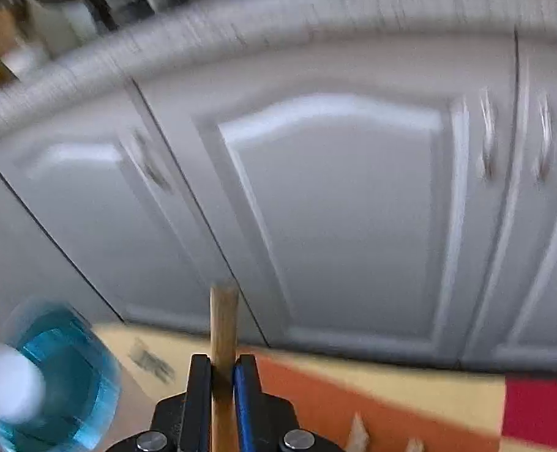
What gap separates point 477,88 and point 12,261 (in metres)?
0.888

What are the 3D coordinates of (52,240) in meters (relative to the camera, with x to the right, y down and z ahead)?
(-0.537, 0.023, 0.790)

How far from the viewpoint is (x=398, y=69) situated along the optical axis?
35.2 cm

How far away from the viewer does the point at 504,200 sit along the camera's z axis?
1.377ft

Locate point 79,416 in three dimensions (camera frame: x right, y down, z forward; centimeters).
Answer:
(-14.6, 14.2, 22.9)

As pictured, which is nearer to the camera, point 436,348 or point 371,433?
point 371,433

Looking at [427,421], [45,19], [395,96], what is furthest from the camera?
[45,19]

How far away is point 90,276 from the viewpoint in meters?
0.872

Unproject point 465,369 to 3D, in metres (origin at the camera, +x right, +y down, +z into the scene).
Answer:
(0.428, 0.297, 0.722)

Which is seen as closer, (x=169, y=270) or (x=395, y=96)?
(x=395, y=96)

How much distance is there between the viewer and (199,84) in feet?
1.385

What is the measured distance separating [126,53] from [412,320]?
2.026 ft

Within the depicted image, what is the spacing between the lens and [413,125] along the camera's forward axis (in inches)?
15.54

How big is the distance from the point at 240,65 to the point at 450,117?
0.236 metres

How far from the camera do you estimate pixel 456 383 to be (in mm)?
276

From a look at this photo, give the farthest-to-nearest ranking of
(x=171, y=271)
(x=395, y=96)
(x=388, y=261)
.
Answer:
(x=171, y=271) > (x=388, y=261) > (x=395, y=96)

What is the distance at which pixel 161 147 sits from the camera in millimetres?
509

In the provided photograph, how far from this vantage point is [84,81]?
0.417 m

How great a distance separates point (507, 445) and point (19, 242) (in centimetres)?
91.1

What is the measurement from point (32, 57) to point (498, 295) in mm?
1091

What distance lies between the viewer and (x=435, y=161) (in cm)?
41.8

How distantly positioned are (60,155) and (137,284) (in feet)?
1.247

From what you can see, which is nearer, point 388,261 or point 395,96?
point 395,96
